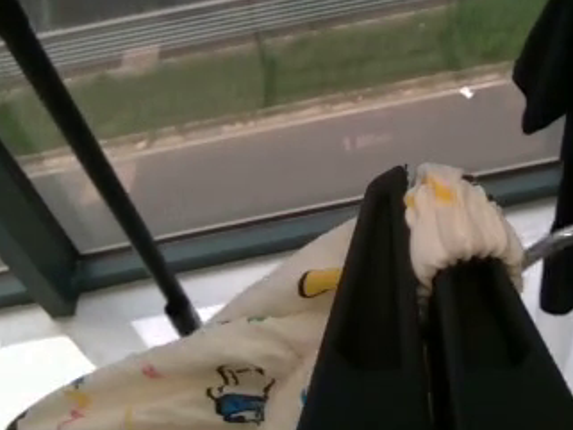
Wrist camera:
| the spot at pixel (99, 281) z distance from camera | 187.4 cm |
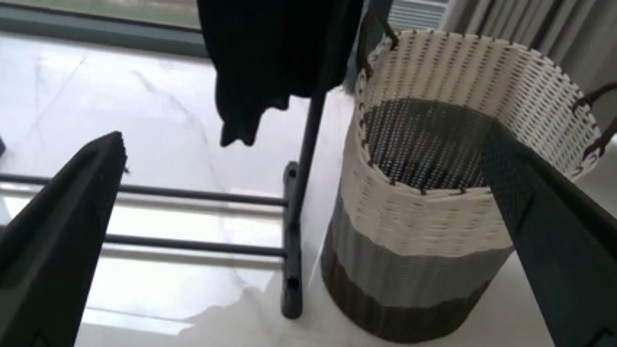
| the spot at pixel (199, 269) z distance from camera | 108.5 cm |
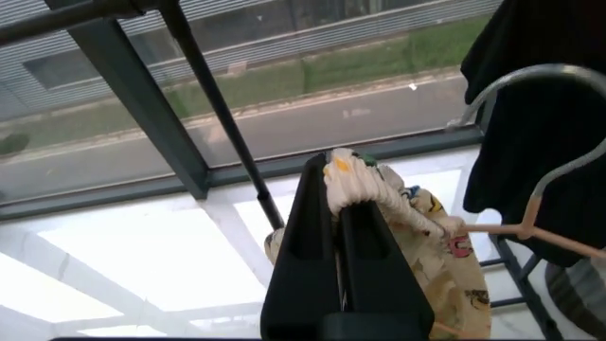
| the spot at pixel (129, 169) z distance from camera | 189.9 cm |
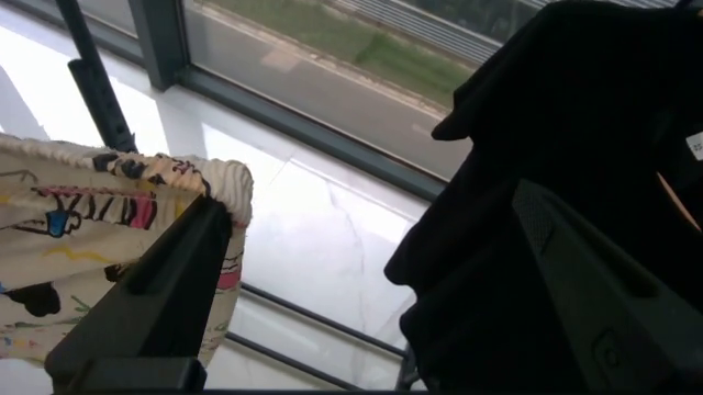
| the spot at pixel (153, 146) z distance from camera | 149.2 cm |
